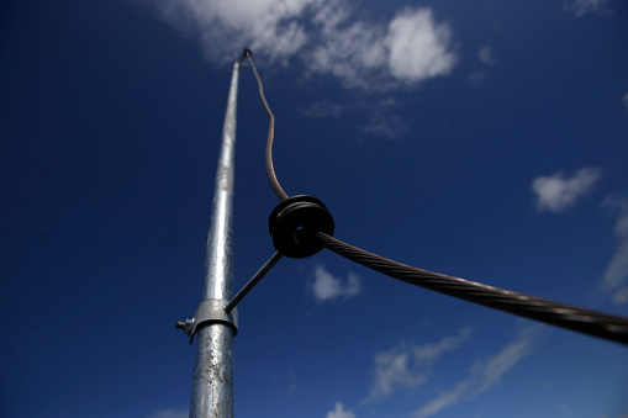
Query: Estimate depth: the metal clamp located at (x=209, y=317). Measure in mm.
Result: Roughly 314 mm.
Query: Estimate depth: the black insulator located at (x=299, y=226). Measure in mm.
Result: Roughly 280 mm.
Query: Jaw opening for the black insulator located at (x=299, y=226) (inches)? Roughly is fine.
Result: Maybe 2 in.
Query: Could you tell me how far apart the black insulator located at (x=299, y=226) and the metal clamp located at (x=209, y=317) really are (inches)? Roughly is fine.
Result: My estimate is 5 in.
